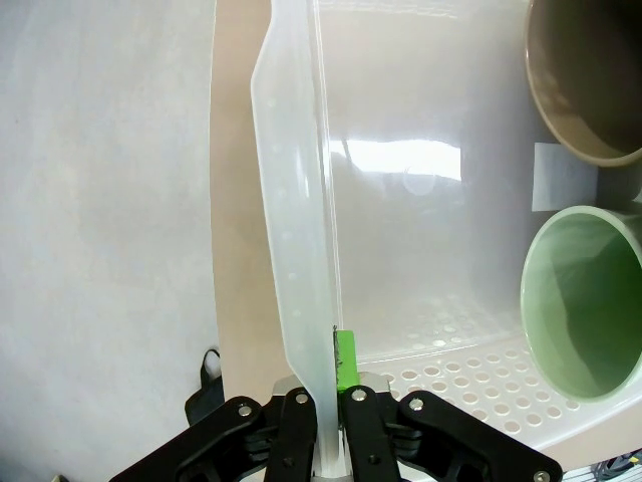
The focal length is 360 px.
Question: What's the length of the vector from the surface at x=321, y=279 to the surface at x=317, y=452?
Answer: about 4.7 centimeters

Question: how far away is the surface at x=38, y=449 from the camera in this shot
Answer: about 175.7 centimeters

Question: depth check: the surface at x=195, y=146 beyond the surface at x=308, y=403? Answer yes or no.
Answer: yes

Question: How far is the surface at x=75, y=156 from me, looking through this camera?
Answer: about 106.7 centimeters

